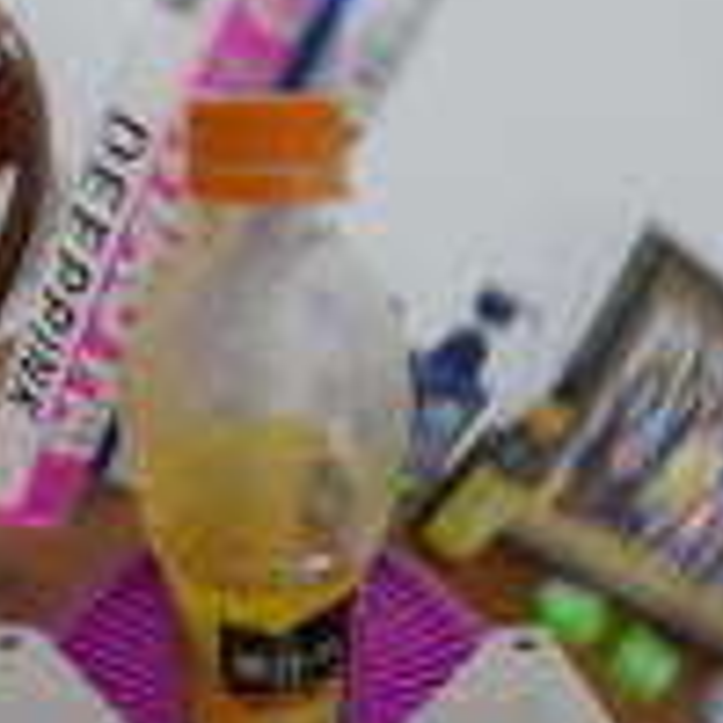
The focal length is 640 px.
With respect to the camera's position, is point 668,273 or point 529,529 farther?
point 529,529

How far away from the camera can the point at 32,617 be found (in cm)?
31.6

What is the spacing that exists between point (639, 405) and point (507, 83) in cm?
35.2

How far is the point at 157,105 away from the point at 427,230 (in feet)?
1.422

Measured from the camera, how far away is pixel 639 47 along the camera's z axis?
546 mm

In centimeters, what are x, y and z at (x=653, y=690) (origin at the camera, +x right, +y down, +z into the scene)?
(31.6, 35.0, 54.7)

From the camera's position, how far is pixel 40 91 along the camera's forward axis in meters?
0.524

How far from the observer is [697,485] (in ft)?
2.084

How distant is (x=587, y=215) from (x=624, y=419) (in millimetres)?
213

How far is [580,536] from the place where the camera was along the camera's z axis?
0.656 m

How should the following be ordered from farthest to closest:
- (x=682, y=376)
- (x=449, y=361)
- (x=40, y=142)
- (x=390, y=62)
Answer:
(x=682, y=376) → (x=40, y=142) → (x=449, y=361) → (x=390, y=62)

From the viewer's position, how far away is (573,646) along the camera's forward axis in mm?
577

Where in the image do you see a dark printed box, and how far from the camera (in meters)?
[712,463], 0.629 meters

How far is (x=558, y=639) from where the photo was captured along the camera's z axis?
22.63 inches

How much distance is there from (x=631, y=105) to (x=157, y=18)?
510mm

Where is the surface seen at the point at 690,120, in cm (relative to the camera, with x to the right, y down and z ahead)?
(35.1, -23.5, 56.5)

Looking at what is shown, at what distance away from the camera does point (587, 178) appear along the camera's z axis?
1.983ft

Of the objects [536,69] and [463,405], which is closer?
[463,405]

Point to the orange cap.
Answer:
(266, 149)

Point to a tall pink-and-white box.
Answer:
(186, 135)
